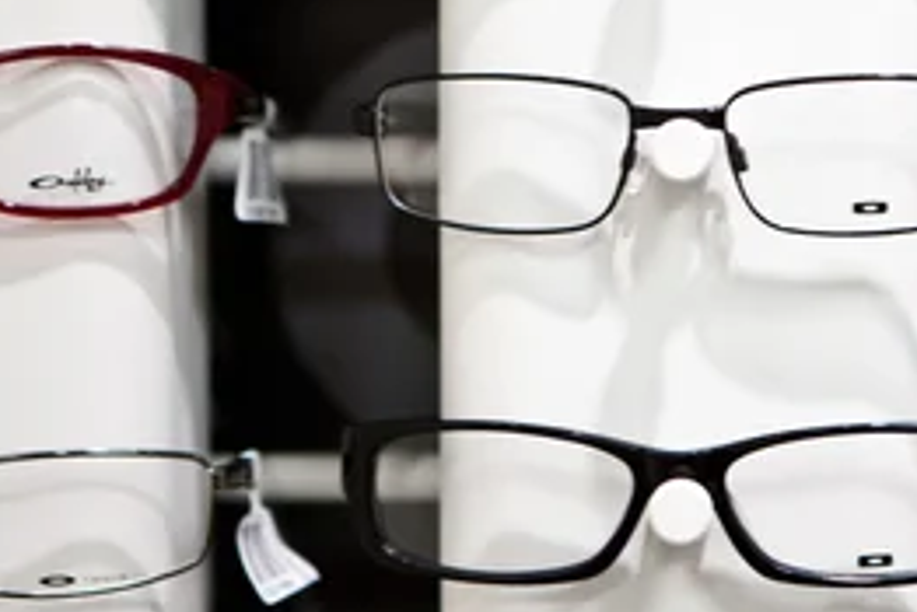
(1) Please report the distance between the lens and the eyeglasses at (761, 131). I need it in cm.
Solution: 47.0
(2) I want to know how far the white hanging tag at (267, 550) is from the camera. I need it in cm.
Solution: 49.6
(3) distance from camera to the point at (733, 323)? I need it in cm.
Solution: 47.3
(4) Distance from the white hanging tag at (267, 550) to the eyeglasses at (761, 131)? I need it in cm.
Solution: 13.6
(5) Depth reading at the point at (673, 92)? I need it in cm.
Solution: 47.3
(6) What distance is the point at (159, 571) from the camera at? I need it in cm.
Solution: 47.9
(7) Depth estimate for the point at (740, 162), please. I need it in cm.
Solution: 46.5
